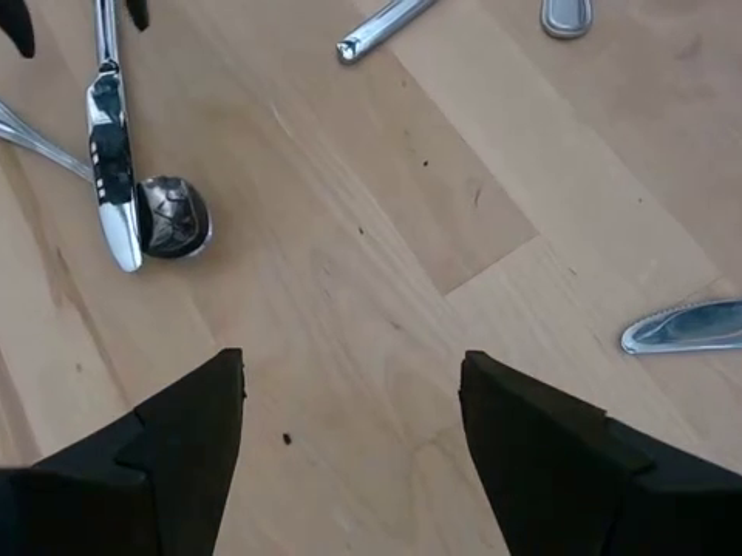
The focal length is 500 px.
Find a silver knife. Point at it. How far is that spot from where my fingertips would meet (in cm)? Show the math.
Where the fingertips would meet: pixel (356, 365), depth ≈ 10.9 cm
Silver knife: pixel (739, 323), depth ≈ 18.5 cm
Ahead = object depth - fingertip depth = 18.5 - 10.9 = 7.6 cm
Right of the fingertips ≈ 15.1 cm
Down from the fingertips ≈ -0.2 cm
Straight-line distance = √(ahead² + right² + down²) = √(7.6² + 15.1² + (-0.2)²) = 16.9 cm
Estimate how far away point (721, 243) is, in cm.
19.4
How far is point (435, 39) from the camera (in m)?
0.237
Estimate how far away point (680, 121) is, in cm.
20.8
